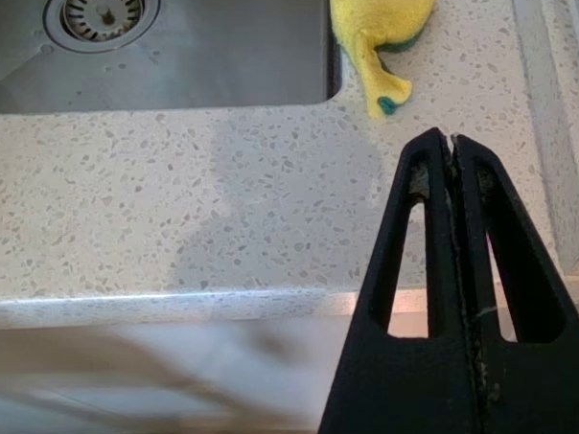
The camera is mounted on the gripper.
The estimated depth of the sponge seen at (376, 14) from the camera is 31.5 cm.
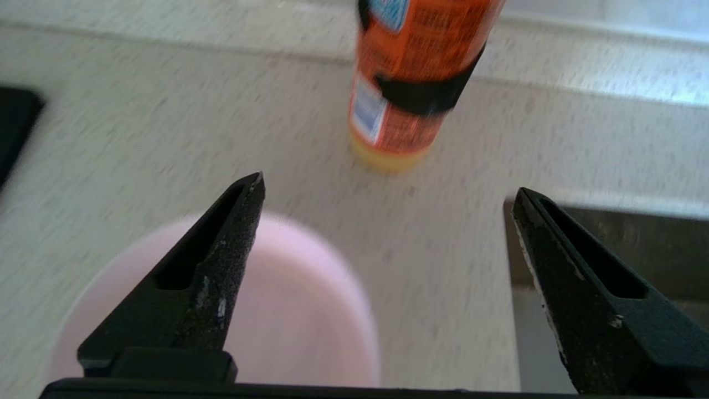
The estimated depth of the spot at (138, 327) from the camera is 6.4 cm.
